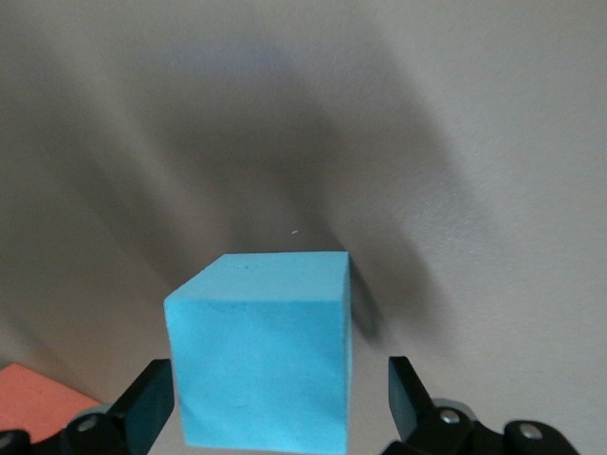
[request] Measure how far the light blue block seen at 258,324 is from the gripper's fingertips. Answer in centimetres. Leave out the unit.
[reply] 6
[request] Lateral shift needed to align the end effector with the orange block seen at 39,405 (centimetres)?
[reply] 13 to the left
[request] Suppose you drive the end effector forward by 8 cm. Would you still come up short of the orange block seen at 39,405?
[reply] No
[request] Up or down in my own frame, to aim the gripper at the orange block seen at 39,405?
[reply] down
